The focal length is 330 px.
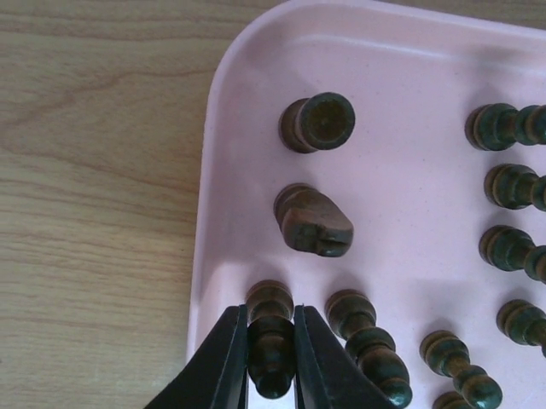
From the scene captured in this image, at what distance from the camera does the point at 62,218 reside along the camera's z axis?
10.8 centimetres

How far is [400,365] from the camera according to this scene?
0.281 ft

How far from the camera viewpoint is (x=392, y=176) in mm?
112

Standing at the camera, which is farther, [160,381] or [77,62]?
[160,381]

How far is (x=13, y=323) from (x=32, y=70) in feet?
0.275

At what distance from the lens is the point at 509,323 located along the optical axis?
4.75 inches

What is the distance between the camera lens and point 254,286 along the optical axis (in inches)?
4.53

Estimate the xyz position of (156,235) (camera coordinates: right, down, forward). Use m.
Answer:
(-0.038, 0.010, 0.112)

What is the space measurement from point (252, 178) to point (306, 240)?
0.127 ft

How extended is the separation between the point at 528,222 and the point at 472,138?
4.0 cm

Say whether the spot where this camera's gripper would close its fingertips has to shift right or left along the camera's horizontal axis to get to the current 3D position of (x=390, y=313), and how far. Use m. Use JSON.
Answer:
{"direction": "right", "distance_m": 0.043}

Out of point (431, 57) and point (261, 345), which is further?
point (431, 57)

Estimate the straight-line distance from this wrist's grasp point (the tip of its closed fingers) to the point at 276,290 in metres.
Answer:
0.018

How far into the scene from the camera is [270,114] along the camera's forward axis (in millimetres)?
105

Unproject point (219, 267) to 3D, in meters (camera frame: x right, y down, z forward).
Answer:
(-0.017, 0.021, 0.112)

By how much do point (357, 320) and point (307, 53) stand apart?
85 millimetres

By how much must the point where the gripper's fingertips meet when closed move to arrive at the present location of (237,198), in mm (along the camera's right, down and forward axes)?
(-11, -37, 14)

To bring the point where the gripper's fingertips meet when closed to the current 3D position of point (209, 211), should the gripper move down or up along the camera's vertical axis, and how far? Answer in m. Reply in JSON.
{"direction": "up", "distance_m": 0.033}

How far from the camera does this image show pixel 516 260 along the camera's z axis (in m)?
0.107

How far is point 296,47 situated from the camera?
0.101 m

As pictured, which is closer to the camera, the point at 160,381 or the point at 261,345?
the point at 261,345

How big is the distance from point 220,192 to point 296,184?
25 mm

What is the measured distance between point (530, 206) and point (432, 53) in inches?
2.59

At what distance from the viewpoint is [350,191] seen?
112 millimetres

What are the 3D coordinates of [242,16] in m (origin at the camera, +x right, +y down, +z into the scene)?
(-0.008, -0.058, 0.101)
